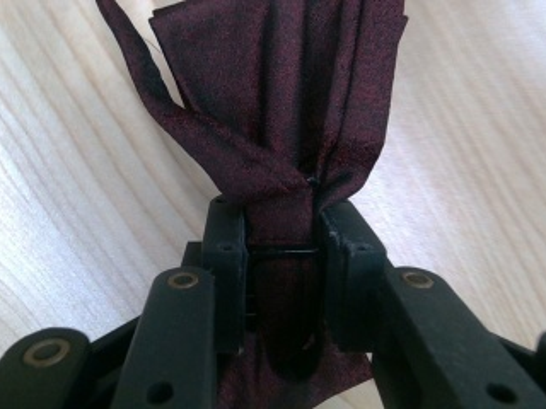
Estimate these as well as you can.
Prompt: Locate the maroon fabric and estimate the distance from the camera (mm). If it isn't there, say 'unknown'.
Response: [289, 94], 89 millimetres

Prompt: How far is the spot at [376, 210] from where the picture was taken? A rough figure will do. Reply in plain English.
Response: From the lens, the spot at [376, 210] is about 119 millimetres away.

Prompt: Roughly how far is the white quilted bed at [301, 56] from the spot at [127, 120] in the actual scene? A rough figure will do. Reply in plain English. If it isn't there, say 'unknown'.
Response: unknown

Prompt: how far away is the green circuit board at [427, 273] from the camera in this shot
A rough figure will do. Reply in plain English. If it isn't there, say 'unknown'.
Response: unknown

